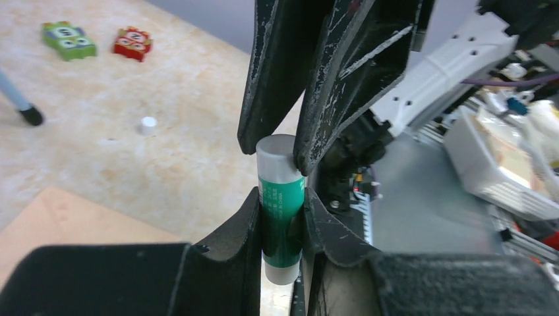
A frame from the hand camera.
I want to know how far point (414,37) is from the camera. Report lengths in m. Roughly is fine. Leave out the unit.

0.13

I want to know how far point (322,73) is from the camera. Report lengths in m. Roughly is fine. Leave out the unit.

0.10

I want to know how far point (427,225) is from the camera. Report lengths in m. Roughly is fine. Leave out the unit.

0.58

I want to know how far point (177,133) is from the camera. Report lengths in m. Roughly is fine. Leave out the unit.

0.45

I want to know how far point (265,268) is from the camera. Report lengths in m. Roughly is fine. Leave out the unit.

0.14

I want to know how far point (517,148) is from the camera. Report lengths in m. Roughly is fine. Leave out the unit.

0.79

